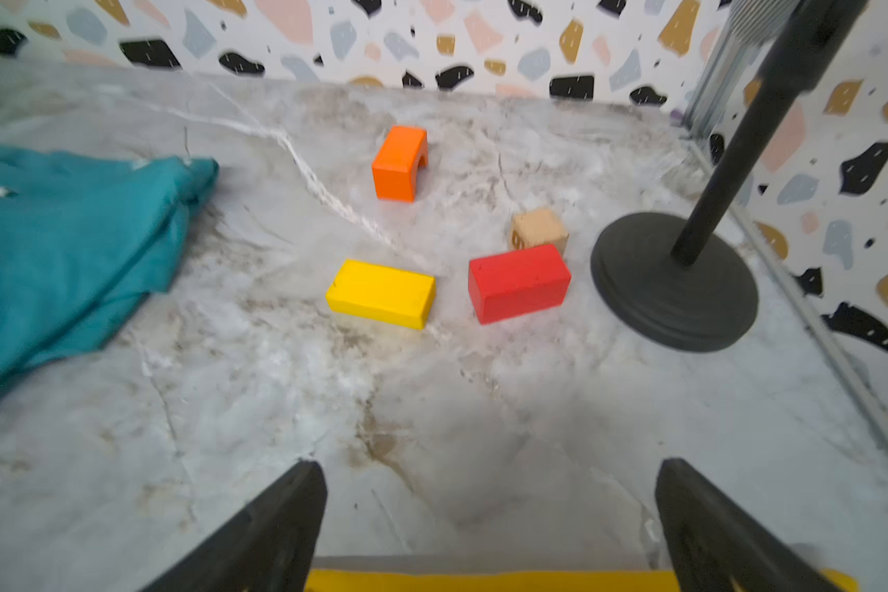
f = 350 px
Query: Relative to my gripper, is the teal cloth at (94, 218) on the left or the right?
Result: Left.
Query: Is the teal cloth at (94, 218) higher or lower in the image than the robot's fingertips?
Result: Higher.
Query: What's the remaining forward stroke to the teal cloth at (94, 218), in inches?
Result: 5.9 inches.
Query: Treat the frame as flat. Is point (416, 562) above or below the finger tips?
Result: Below.
